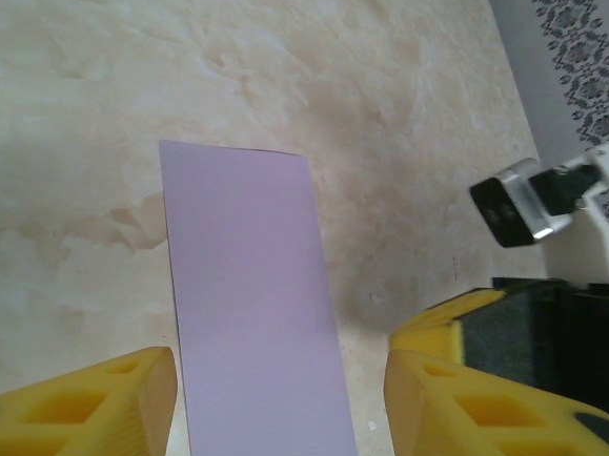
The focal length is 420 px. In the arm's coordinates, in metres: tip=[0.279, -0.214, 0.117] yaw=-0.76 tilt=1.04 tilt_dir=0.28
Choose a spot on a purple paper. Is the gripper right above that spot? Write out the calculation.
Purple paper: pixel (264, 375)
Going straight down, the gripper lands at: (114, 374)
Error right in the image ≈ 0.076 m
Error up in the image ≈ 0.000 m
Image right, in the arm's axes = (cos(yaw), sin(yaw)) = (cos(-0.76), sin(-0.76)) = (0.725, -0.689)
Image up, in the arm's axes = (-sin(yaw), cos(yaw)) = (0.689, 0.725)
Move = error right × image right + error up × image up = 0.076 × (0.725, -0.689) + 0.000 × (0.689, 0.725) = (0.055, -0.052) m
New position = tip + move = (0.279, -0.214) + (0.055, -0.052) = (0.334, -0.266) m
Length of the move = √(0.055² + (-0.052)²) = 0.076 m
Lined up (within 0.02 m)? 0.076 ≥ 0.02, so no
